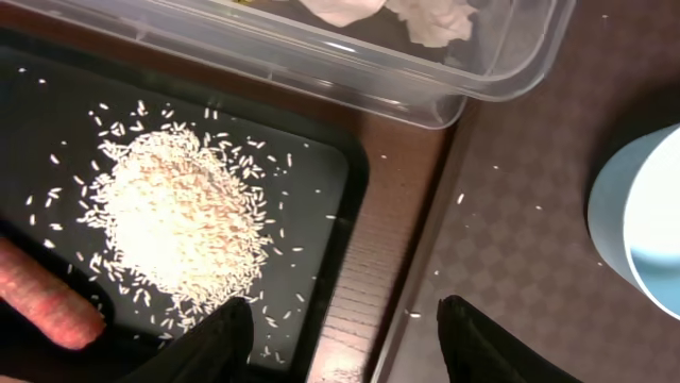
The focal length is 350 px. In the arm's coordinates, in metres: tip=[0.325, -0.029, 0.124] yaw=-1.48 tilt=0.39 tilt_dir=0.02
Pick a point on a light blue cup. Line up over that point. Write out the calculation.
Light blue cup: pixel (639, 173)
Spot straight below the gripper: (335, 229)
Offset right in the image ≈ 0.165 m
Offset up in the image ≈ 0.038 m
Image right, in the arm's axes = (cos(yaw), sin(yaw)) = (cos(-1.48), sin(-1.48)) = (0.091, -0.996)
Image up, in the arm's axes = (-sin(yaw), cos(yaw)) = (0.996, 0.091)
Move = offset right · image right + offset up · image up = 0.165 · (0.091, -0.996) + 0.038 · (0.996, 0.091) = (0.053, -0.161) m
Target = tip + move = (0.325, -0.029) + (0.053, -0.161) = (0.378, -0.190) m
Length of the move = √(0.053² + (-0.161)²) = 0.169 m
Lined up before moving (within 0.02 m)? 0.169 ≥ 0.02, so no
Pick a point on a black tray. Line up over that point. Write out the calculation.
Black tray: pixel (67, 80)
Spot straight below the gripper: (335, 229)
Offset right in the image ≈ -0.171 m
Offset up in the image ≈ 0.095 m
Image right, in the arm's axes = (cos(yaw), sin(yaw)) = (cos(-1.48), sin(-1.48)) = (0.091, -0.996)
Image up, in the arm's axes = (-sin(yaw), cos(yaw)) = (0.996, 0.091)
Move = offset right · image right + offset up · image up = -0.171 · (0.091, -0.996) + 0.095 · (0.996, 0.091) = (0.079, 0.179) m
Target = tip + move = (0.325, -0.029) + (0.079, 0.179) = (0.404, 0.150) m
Length of the move = √(0.079² + 0.179²) = 0.196 m
Lined up before moving (within 0.02 m)? 0.196 ≥ 0.02, so no
